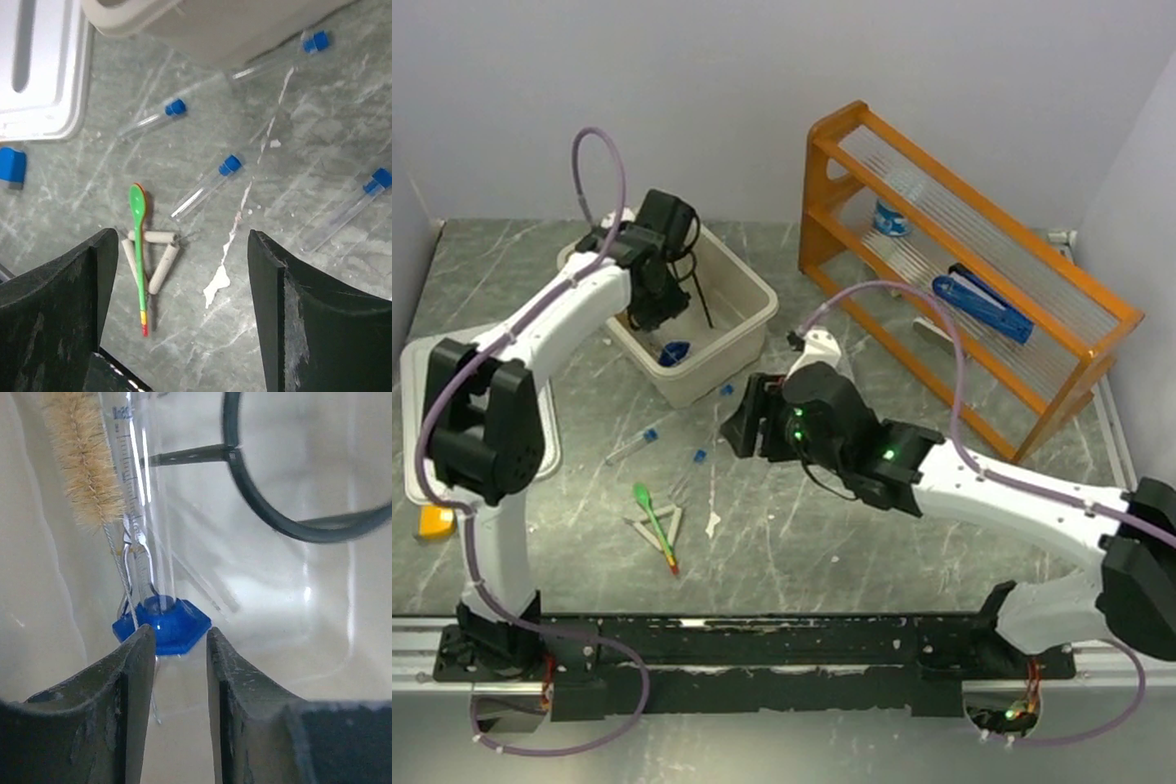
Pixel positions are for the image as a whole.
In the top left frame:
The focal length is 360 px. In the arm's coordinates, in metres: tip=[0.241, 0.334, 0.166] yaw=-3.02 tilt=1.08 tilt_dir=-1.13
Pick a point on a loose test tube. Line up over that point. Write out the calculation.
Loose test tube: pixel (207, 188)
Going straight down, the gripper lands at: (290, 239)
Error right in the picture: about -0.074 m
Error up in the picture: about 0.044 m
Picture right, in the arm's axes = (cos(yaw), sin(yaw)) = (cos(-3.02), sin(-3.02)) = (-0.993, -0.121)
Picture up, in the arm's axes = (-sin(yaw), cos(yaw)) = (0.121, -0.993)
Move = error right * picture right + error up * picture up = -0.074 * (-0.993, -0.121) + 0.044 * (0.121, -0.993) = (0.079, -0.035) m
New position = tip + move = (0.241, 0.334) + (0.079, -0.035) = (0.320, 0.299) m
Length of the move = sqrt(0.079^2 + (-0.035)^2) = 0.086 m
Lined up before the move (within 0.02 m)? 0.086 >= 0.02, so no
